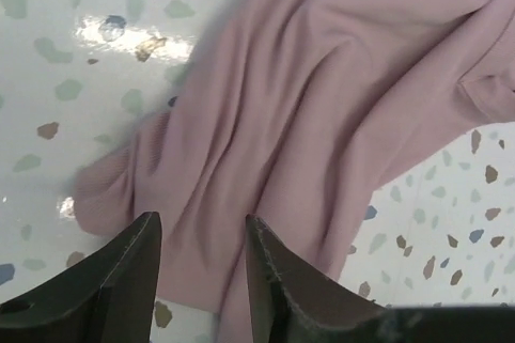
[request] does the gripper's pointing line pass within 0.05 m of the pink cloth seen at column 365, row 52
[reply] no
